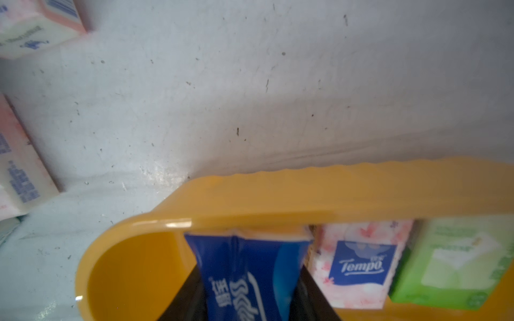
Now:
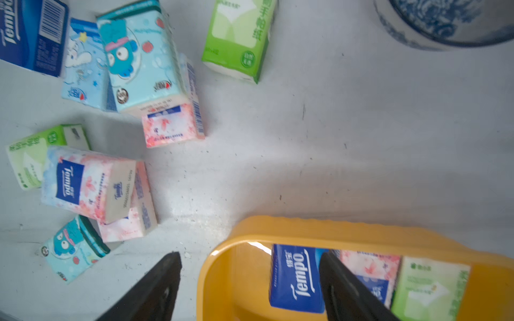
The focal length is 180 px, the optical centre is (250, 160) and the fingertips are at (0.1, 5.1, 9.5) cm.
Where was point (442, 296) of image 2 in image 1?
[487, 253]
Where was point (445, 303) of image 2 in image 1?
[489, 262]
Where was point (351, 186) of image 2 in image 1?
[353, 102]
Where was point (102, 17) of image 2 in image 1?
out of view
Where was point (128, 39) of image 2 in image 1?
out of view
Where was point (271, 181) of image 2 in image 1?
[221, 104]
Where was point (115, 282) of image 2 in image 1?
[34, 272]
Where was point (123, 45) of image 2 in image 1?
out of view
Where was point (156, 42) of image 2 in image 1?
out of view
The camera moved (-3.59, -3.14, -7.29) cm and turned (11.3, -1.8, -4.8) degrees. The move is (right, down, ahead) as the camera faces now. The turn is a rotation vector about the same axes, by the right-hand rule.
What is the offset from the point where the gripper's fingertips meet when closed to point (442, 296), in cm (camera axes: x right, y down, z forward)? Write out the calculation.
In image 1: (487, 253)
Lens distortion: small
With the camera's turn undone = (487, 253) rotated by (-11.3, 1.8, 4.8) degrees = (530, 336)
Parallax in x = 530 - 442 = 88 px
Pixels from centre = 530 - 250 = 280 px
Depth = (focal length * move right - pixels from centre * move ahead) / parallax = (180 * (-3.59) - 280 * (-7.29)) / 88 = (-646.2 - (-2041.2)) / 88 = 1395 / 88 = 15.9 cm
Right of the camera: about 17.0 cm
Down from the camera: about 11.3 cm
From the fingertips = (right, down, depth) - fingertips = (17.0, 11.3, 15.9) - (0.1, 5.1, 9.5) = (16.9, 6.2, 6.4) cm
If I closed now, would that point be between the fingertips? no
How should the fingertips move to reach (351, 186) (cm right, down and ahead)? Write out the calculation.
In image 1: (353, 102)
Lens distortion: small, but non-square pixels can throw off triangulation
Depth: about 18.2 cm
Right of the camera: about 10.3 cm
Down from the camera: about 2.5 cm
From the fingertips = (right, down, depth) - fingertips = (10.3, 2.5, 18.2) - (0.1, 5.1, 9.5) = (10.2, -2.6, 8.7) cm
If I closed now, would that point be between the fingertips? no
